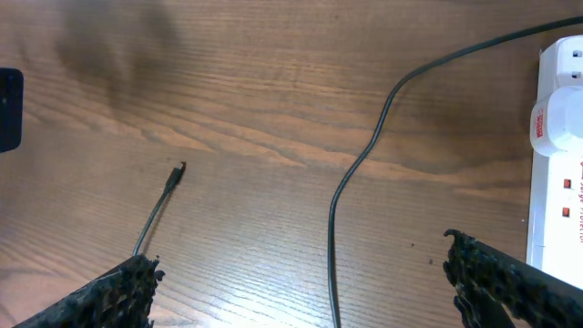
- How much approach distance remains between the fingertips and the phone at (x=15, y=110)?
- 18.9cm
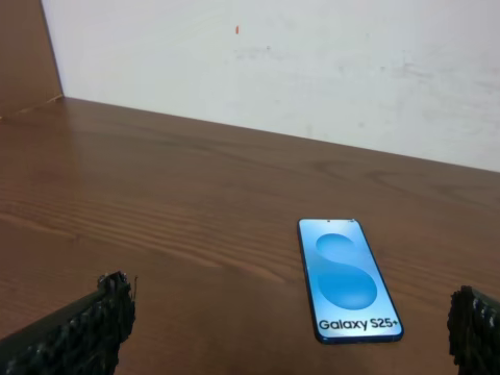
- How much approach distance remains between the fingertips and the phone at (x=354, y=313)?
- 14.3cm
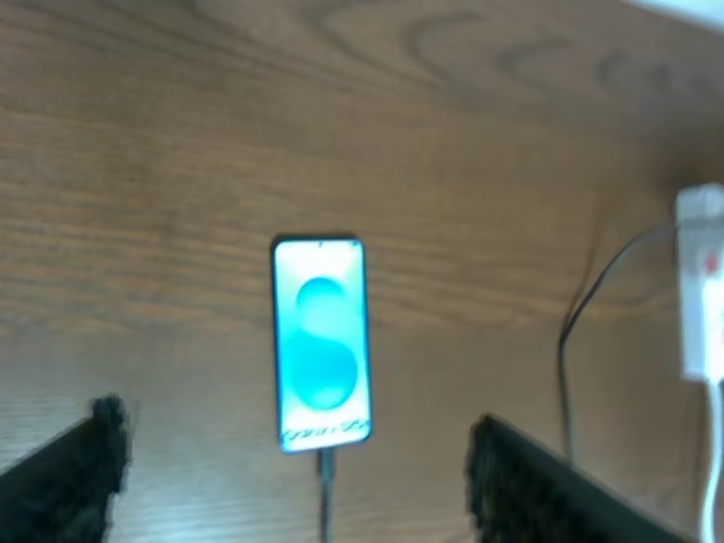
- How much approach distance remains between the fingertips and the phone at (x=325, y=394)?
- 22.2cm
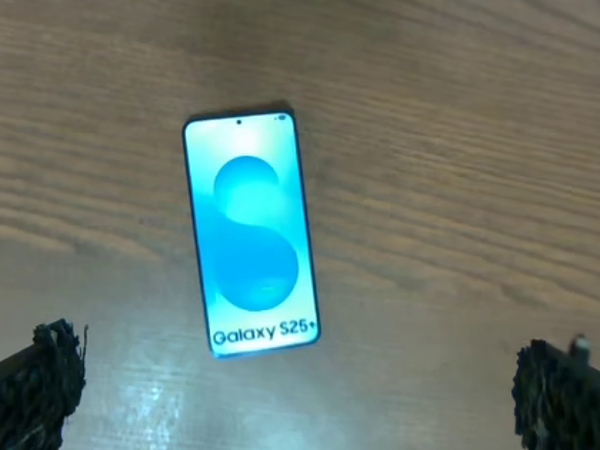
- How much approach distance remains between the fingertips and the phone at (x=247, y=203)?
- 20.5cm
